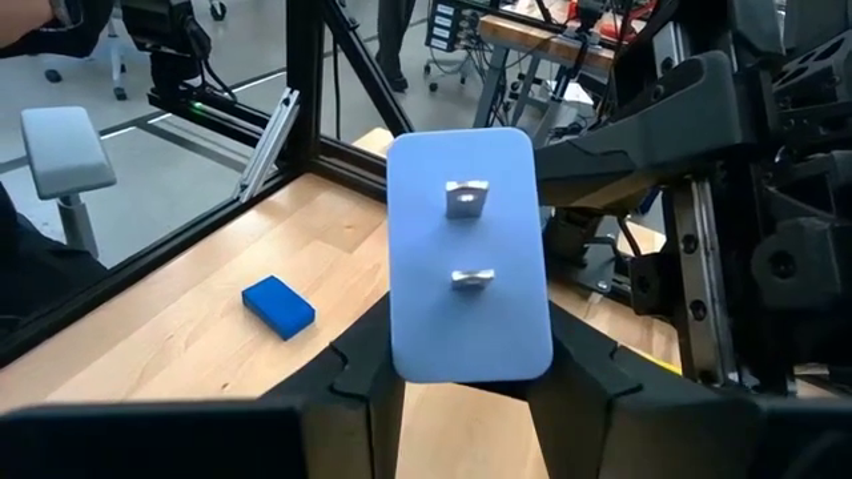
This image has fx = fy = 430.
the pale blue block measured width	1.1 inches.
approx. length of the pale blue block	1.8 inches.
